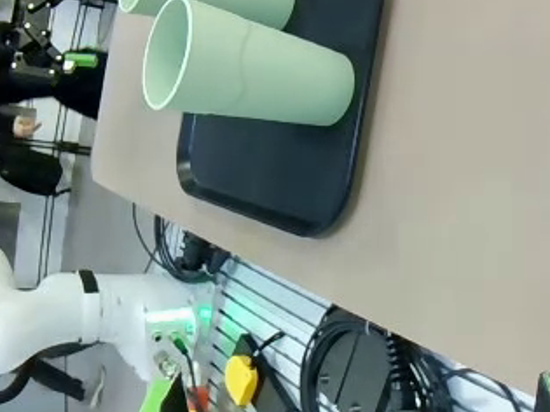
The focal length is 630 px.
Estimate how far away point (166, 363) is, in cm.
96.9
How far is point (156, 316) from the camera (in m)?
0.96
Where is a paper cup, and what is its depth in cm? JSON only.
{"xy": [213, 63], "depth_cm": 43.4}
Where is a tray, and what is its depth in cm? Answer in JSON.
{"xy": [283, 177], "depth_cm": 60.1}
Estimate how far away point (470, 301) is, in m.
0.42
